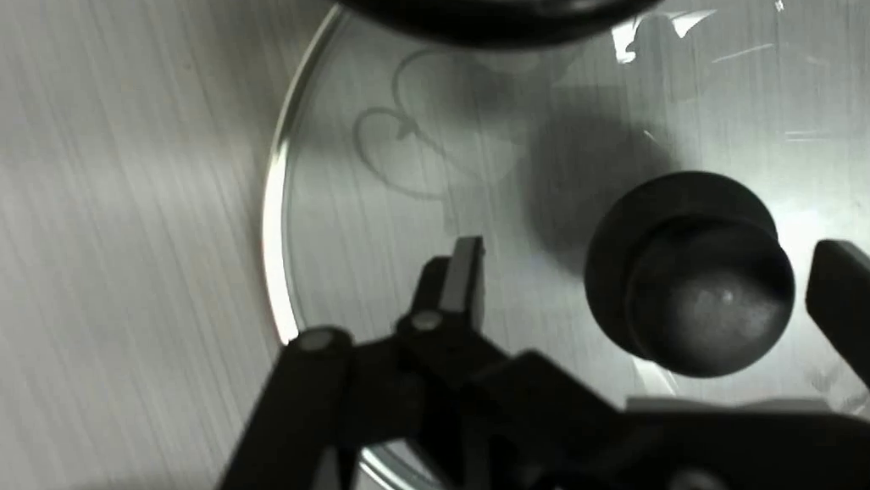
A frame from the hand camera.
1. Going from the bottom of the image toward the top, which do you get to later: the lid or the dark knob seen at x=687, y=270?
the lid
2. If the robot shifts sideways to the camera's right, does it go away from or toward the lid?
toward
